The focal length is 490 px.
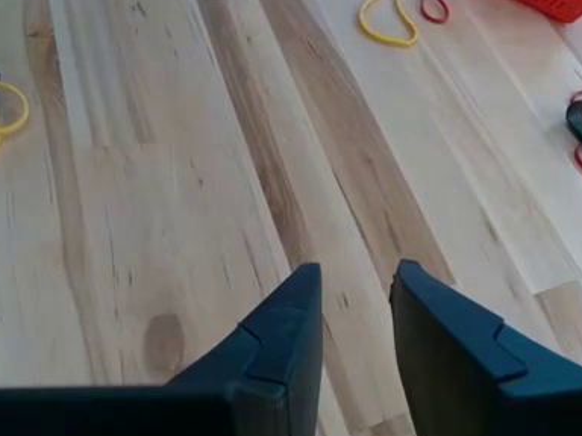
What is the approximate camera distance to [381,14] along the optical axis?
0.36 meters

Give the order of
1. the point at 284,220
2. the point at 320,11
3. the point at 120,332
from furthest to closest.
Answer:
the point at 320,11
the point at 284,220
the point at 120,332

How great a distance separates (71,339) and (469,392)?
182 mm

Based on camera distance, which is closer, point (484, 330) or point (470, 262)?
point (484, 330)

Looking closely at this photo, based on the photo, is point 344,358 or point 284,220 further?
point 284,220

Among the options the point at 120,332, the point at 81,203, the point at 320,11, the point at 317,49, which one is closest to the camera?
the point at 120,332

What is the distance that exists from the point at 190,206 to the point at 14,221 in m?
0.08

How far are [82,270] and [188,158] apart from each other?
0.256 ft

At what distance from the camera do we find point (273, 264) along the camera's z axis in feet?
0.80

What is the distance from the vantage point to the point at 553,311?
27.0 centimetres

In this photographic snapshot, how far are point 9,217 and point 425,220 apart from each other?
8.25 inches

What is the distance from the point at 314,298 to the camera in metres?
0.08

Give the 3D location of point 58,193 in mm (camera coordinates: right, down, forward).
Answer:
(-109, -12, 235)

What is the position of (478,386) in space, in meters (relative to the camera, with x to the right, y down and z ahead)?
(0.024, 0.022, 0.062)

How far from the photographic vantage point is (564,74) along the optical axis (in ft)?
1.27

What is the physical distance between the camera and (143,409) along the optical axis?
3.4 centimetres

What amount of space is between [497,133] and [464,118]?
26 mm

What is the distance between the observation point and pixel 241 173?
0.870 ft

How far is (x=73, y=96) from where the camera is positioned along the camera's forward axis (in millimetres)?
263

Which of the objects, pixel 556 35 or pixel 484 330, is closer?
pixel 484 330

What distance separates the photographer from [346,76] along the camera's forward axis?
1.054 ft

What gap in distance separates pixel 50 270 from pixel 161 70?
5.18 inches

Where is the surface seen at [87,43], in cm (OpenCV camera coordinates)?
(-11.7, -10.1, 28.3)
